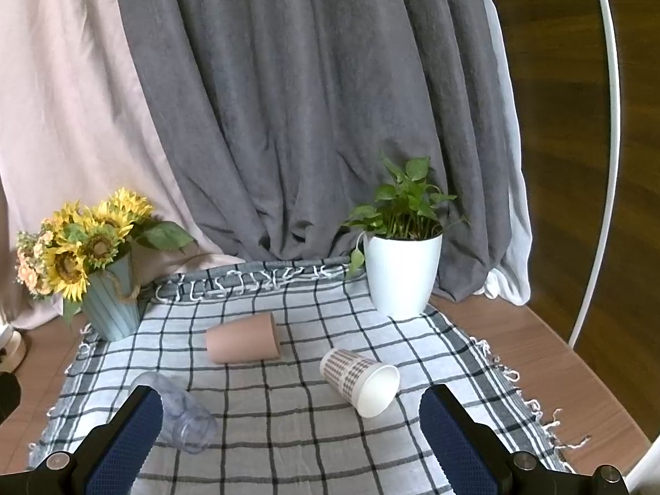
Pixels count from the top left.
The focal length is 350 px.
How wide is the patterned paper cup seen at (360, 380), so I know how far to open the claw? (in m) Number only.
0.061

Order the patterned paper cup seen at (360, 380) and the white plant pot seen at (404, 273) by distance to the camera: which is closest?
patterned paper cup

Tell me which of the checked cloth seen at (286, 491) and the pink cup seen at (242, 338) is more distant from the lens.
pink cup

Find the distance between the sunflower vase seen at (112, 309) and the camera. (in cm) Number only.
59.1

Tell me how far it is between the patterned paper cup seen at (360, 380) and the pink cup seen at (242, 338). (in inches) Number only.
7.8

